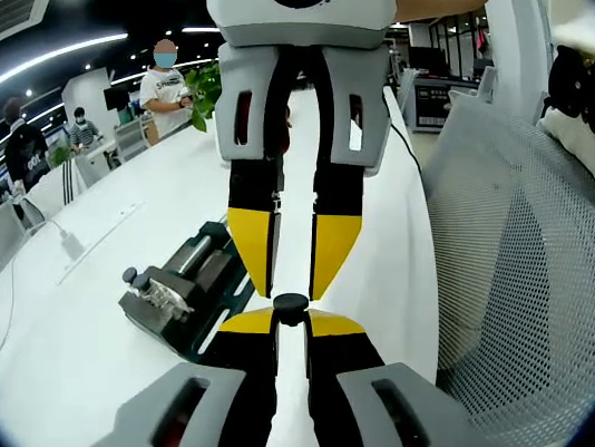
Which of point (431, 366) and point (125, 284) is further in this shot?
point (125, 284)

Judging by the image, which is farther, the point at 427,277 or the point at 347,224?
the point at 427,277

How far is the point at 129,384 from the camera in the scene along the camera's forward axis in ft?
0.48

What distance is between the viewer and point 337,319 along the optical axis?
10.0 centimetres

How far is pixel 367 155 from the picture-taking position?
0.324ft

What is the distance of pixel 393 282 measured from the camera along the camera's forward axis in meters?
0.22

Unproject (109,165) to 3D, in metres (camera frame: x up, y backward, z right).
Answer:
(0.767, -2.433, -2.588)

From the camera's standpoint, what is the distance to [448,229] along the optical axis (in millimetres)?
256

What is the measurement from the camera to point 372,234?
282 millimetres

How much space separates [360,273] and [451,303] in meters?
0.11

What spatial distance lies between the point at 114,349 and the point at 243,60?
297mm

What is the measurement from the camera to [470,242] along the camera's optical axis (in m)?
0.21

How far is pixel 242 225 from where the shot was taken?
109 millimetres

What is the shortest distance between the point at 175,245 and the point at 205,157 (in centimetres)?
41.2

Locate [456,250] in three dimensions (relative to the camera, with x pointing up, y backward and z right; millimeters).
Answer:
(-33, -229, 185)

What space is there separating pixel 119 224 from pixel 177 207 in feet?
0.52

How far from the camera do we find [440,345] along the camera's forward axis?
0.18 m

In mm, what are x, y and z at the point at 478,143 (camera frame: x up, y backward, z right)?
(98, -226, 236)

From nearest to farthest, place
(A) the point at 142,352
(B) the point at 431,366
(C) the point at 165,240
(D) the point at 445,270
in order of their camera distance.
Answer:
1. (B) the point at 431,366
2. (A) the point at 142,352
3. (D) the point at 445,270
4. (C) the point at 165,240

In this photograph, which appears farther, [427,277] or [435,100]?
[435,100]

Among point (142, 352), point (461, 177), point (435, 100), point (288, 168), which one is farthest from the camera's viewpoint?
point (435, 100)

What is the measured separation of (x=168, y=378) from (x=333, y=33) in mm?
142

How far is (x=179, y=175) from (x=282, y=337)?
0.54m
